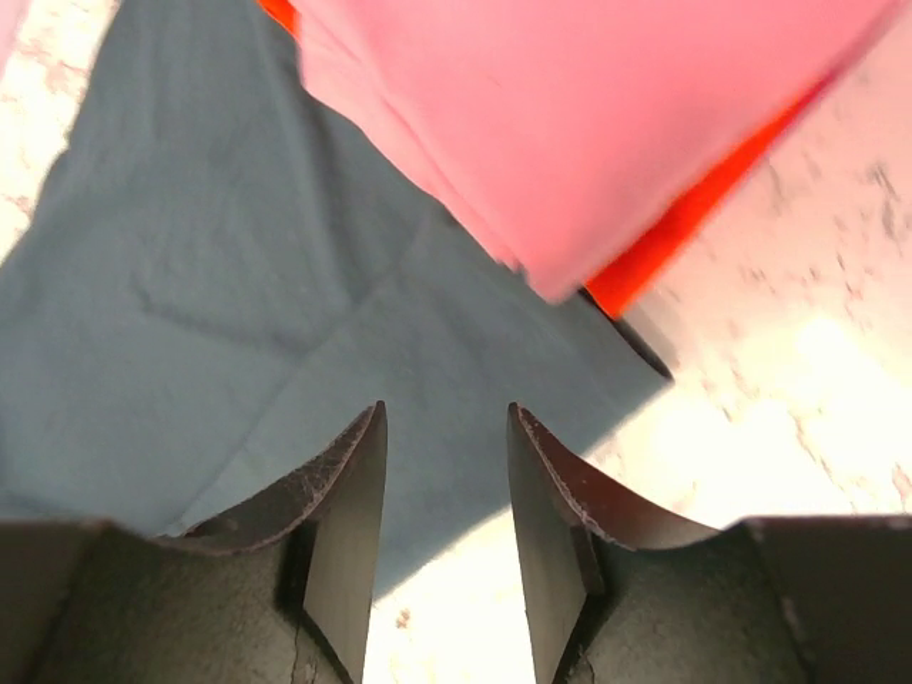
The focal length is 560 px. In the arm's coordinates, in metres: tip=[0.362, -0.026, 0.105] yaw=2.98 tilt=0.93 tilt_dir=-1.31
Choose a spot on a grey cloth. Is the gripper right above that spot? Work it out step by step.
Grey cloth: pixel (225, 278)
Going straight down, the gripper lands at: (554, 384)
Error right in the image ≈ -0.190 m
Error up in the image ≈ 0.051 m
Image right, in the arm's axes = (cos(yaw), sin(yaw)) = (cos(2.98), sin(2.98)) = (-0.987, 0.161)
Image up, in the arm's axes = (-sin(yaw), cos(yaw)) = (-0.161, -0.987)
Move = error right × image right + error up × image up = -0.190 × (-0.987, 0.161) + 0.051 × (-0.161, -0.987) = (0.179, -0.081) m
New position = tip + move = (0.362, -0.026) + (0.179, -0.081) = (0.541, -0.107) m
Length of the move = √(0.179² + (-0.081)²) = 0.196 m
Lined up (within 0.02 m)? 0.196 ≥ 0.02, so no
